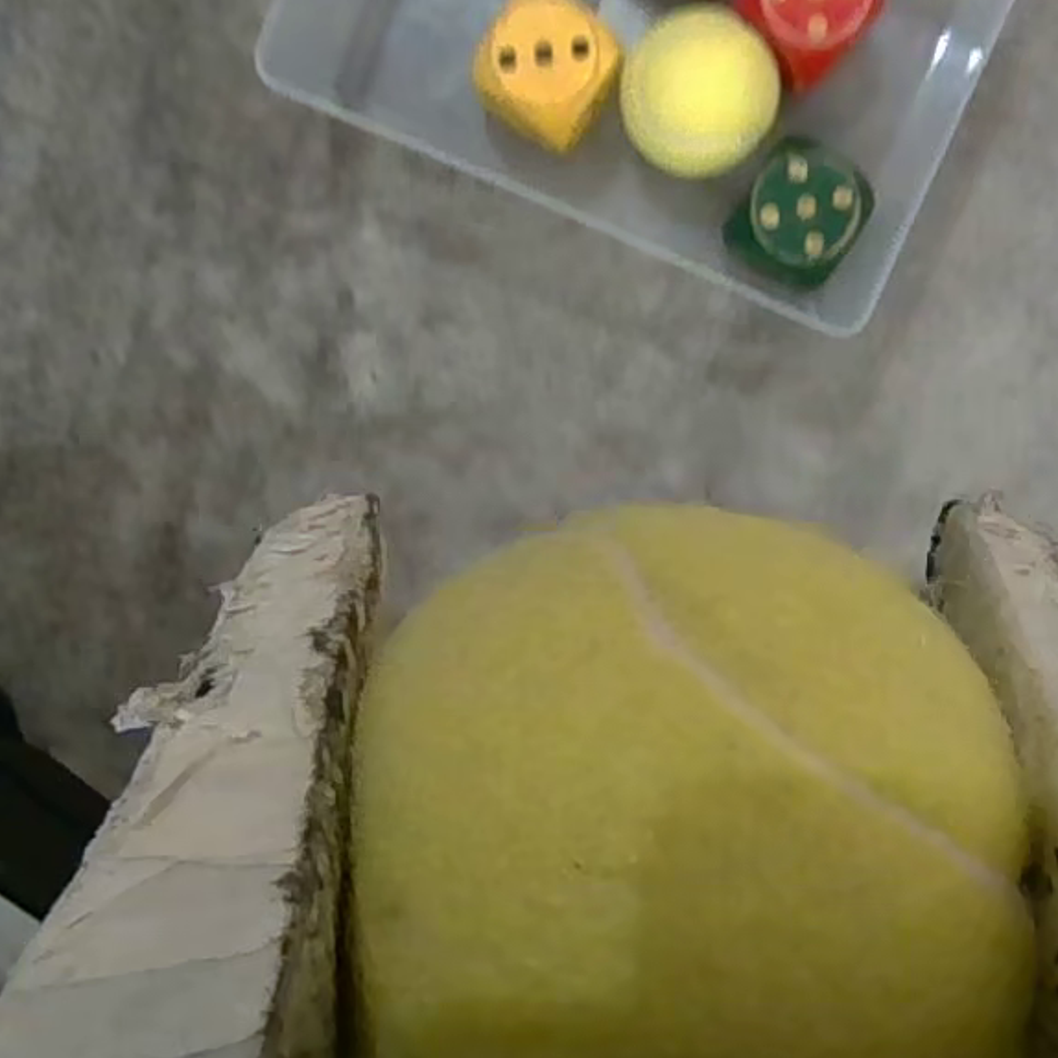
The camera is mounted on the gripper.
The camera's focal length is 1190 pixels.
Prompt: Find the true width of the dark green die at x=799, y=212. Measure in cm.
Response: Roughly 4.7 centimeters.

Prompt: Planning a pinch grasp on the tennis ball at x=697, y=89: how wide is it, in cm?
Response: About 6.5 centimeters.

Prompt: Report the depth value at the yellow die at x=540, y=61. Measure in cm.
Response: About 47.6 centimeters from the camera.

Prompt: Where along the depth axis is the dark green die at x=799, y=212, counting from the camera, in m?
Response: 0.482 meters.

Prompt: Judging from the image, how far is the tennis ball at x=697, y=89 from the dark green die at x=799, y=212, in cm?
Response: Best guess: 6.3 centimeters.

